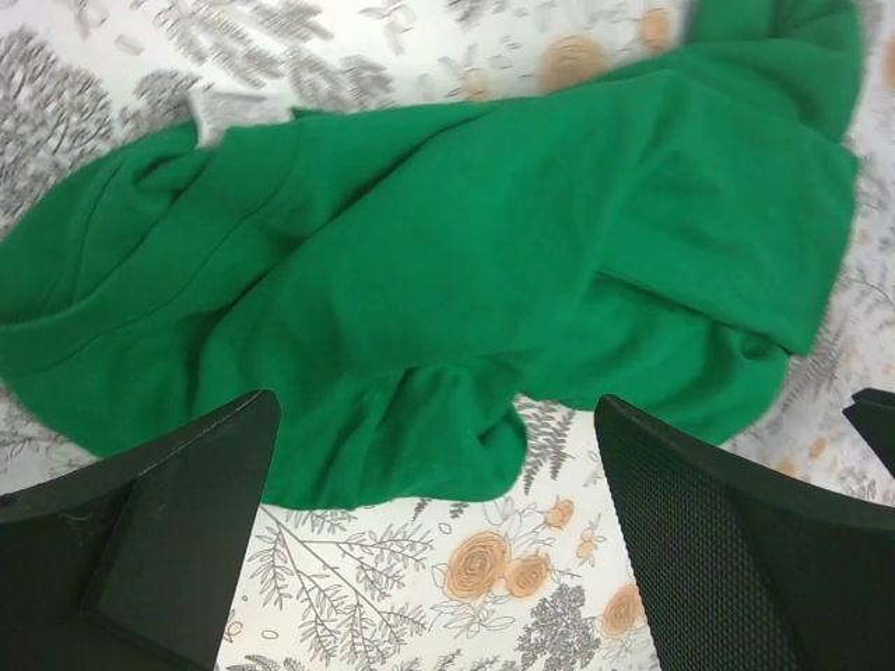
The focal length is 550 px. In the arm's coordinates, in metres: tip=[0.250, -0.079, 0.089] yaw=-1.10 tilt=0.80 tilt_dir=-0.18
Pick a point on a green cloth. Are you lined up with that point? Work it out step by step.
Green cloth: pixel (629, 234)
Going straight down, the gripper lands at: (366, 366)
Offset right in the picture ≈ 0.133 m
Offset up in the picture ≈ 0.038 m
Picture right, in the arm's axes = (cos(yaw), sin(yaw)) = (cos(-1.10), sin(-1.10)) = (0.454, -0.891)
Picture up, in the arm's axes = (-sin(yaw), cos(yaw)) = (0.891, 0.454)
Move = offset right × picture right + offset up × picture up = 0.133 × (0.454, -0.891) + 0.038 × (0.891, 0.454) = (0.094, -0.101) m
Target = tip + move = (0.250, -0.079) + (0.094, -0.101) = (0.344, -0.180) m
Length of the move = √(0.094² + (-0.101)²) = 0.138 m
Lined up (within 0.02 m)? 0.138 ≥ 0.02, so no
